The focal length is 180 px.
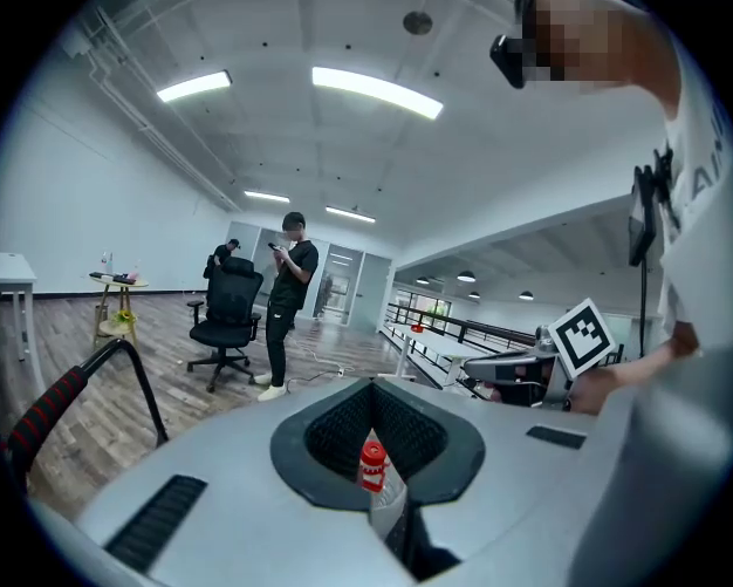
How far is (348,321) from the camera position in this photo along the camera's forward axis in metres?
5.025

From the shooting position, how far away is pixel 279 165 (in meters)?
3.409

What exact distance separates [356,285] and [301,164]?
3391 millimetres

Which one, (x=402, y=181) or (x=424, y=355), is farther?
(x=402, y=181)

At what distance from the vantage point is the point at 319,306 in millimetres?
4923

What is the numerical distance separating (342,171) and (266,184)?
2475mm

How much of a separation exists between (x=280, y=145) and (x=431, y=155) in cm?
294.9

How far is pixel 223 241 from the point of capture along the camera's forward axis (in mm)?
4227

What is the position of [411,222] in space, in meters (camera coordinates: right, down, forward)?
(1.339, -2.136, 4.966)

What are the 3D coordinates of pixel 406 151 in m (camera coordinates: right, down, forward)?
(0.705, -2.506, 2.586)

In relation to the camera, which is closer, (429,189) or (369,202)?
(429,189)

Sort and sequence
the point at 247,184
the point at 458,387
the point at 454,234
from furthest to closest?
1. the point at 247,184
2. the point at 454,234
3. the point at 458,387

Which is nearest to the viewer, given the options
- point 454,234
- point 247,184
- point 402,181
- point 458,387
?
point 458,387

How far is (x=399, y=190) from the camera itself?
3.737 m

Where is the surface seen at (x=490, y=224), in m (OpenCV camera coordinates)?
(1.563, -0.882, 1.886)

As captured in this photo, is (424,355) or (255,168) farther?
(255,168)

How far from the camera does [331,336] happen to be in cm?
359.8

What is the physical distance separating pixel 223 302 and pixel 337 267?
3.703 metres

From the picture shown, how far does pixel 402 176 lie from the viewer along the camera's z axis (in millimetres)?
3254

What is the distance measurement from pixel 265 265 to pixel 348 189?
303.0 centimetres

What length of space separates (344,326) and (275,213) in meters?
3.822

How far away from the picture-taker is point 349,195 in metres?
4.321

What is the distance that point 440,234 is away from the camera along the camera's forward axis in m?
3.127
